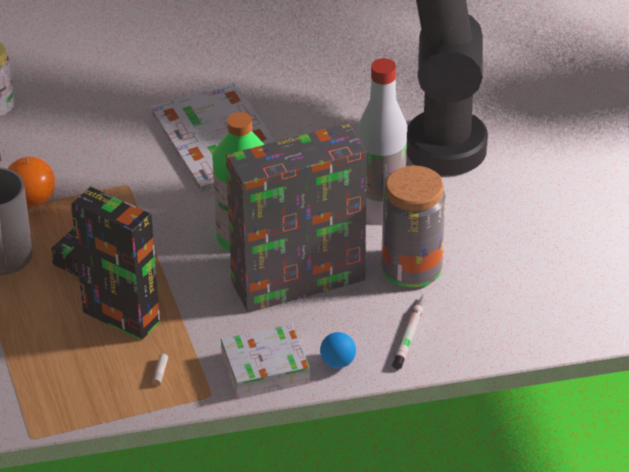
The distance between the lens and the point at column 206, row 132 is 284 cm.
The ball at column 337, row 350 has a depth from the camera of 250 cm.
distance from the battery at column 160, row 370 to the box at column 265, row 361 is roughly 12 cm
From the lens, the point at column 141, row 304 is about 253 cm away.
